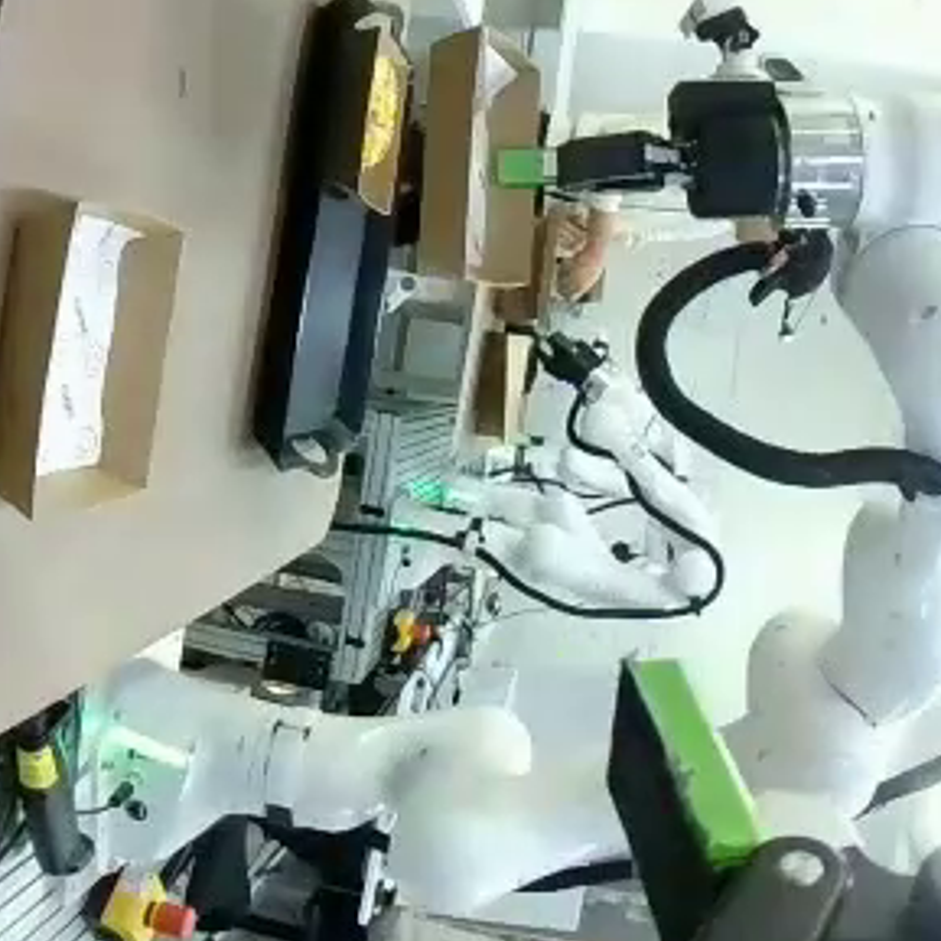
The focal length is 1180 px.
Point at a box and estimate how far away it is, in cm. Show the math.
Location: (148, 262)
Endpoints: (57, 510), (104, 207)
Span in the image = √((104 − 57)² + (510 − 207)²) = 307 px
Physical span ≈ 15.4 cm
Depth = focal length × physical span ÷ span in the image = 1180 × 15.4 ÷ 307 = 59.2 cm
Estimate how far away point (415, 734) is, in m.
1.060
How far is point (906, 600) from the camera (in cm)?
68.0
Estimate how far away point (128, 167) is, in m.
0.611
